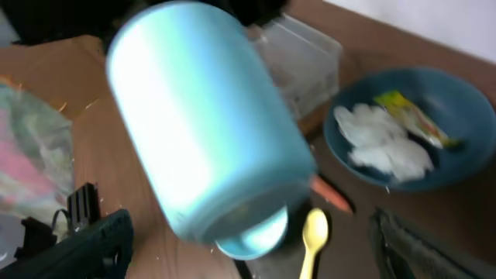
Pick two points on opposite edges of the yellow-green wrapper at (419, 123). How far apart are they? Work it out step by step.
Physical size ≈ 12.3 cm
Opposite edges: (383, 93), (447, 147)
Apparent size = sqrt((447 - 383)^2 + (147 - 93)^2) = 84 px
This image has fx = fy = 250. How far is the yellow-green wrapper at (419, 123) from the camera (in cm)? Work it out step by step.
Distance from the camera = focal length * physical size / apparent size = 250 * 12.3 / 84 = 36.6 cm
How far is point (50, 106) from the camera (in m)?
0.808
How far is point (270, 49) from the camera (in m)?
0.618
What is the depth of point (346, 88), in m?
0.412
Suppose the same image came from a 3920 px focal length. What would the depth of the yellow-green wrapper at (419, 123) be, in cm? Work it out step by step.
Distance from the camera = focal length * physical size / apparent size = 3920 * 12.3 / 84 = 574.0 cm
